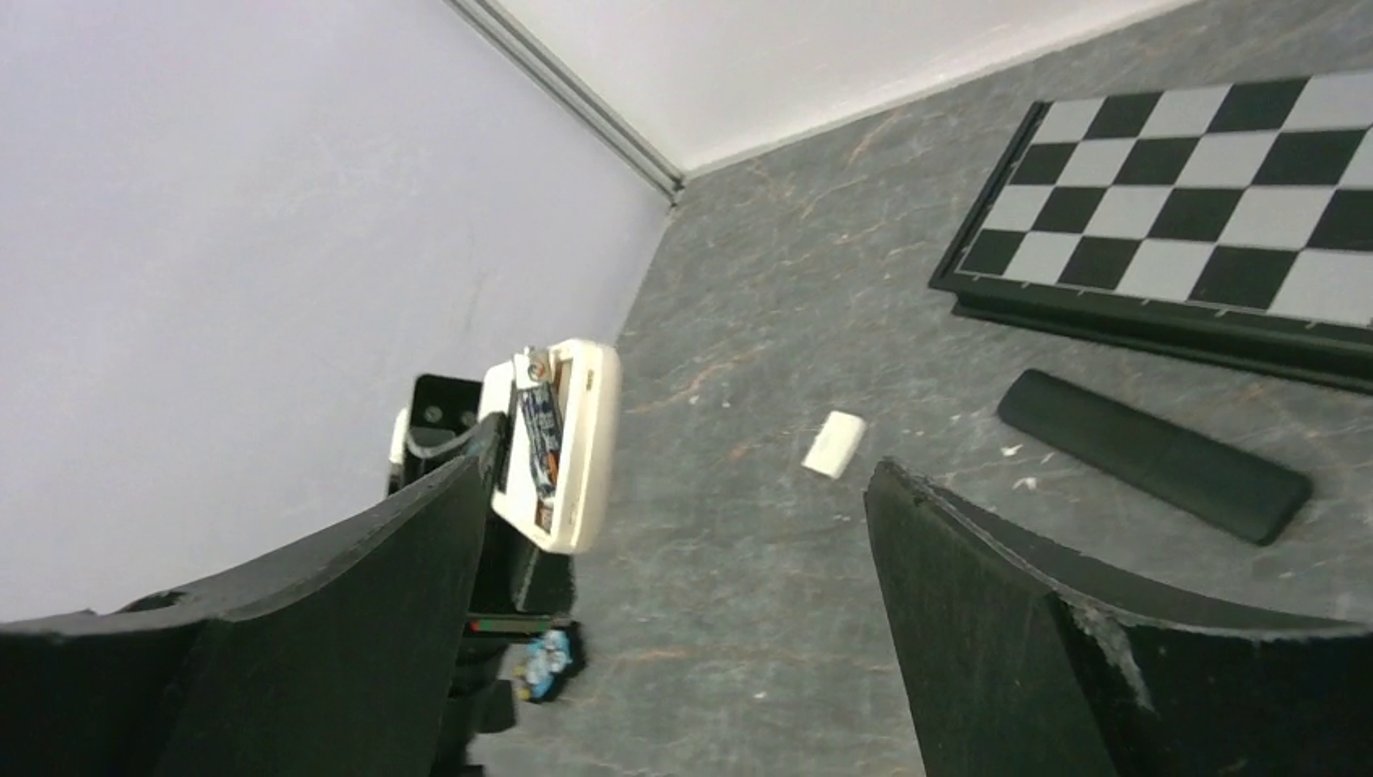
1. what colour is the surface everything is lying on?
it's grey with some lighter and brownish veins.
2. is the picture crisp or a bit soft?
it's a bit soft, with fine details slightly blurred.
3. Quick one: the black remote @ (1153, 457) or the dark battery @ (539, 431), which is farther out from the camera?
The black remote
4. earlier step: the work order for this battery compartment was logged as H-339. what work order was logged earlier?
work order H-339
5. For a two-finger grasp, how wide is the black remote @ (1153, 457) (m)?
Approx. 0.039m
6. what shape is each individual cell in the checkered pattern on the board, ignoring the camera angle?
square
